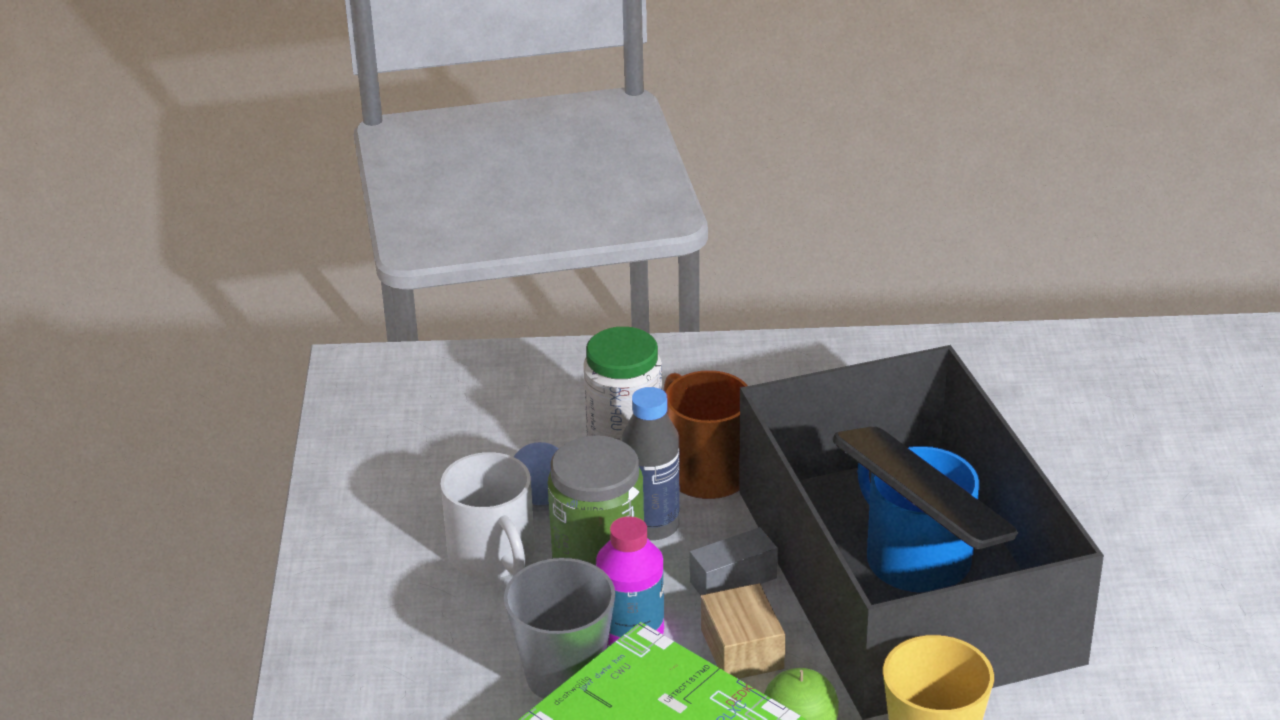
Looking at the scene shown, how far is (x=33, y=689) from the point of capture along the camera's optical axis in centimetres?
284.8

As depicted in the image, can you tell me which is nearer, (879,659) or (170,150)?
(879,659)

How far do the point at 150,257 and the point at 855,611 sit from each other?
7.311 ft

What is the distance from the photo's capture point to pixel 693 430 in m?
1.93

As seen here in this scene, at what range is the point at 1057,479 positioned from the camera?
1987 mm

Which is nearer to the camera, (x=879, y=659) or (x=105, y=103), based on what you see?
(x=879, y=659)

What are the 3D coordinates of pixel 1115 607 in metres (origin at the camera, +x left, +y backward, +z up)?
(-0.404, -1.849, -0.210)

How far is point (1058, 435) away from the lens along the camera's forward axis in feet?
6.69

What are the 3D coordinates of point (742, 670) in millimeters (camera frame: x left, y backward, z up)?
(-84, -1784, -254)

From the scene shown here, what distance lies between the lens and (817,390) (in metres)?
1.93

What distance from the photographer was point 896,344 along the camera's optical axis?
7.090ft

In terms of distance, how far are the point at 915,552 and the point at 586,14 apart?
142.8 cm

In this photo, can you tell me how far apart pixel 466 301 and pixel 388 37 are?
0.63 meters

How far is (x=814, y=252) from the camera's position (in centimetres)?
364.0

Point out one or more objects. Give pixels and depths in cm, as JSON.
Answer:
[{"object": "phone", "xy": [925, 486], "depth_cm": 179.3}, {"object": "cup", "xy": [558, 608], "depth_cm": 179.9}]

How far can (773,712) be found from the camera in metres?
1.68

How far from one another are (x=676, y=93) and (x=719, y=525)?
223.4cm

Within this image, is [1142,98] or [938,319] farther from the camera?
[1142,98]
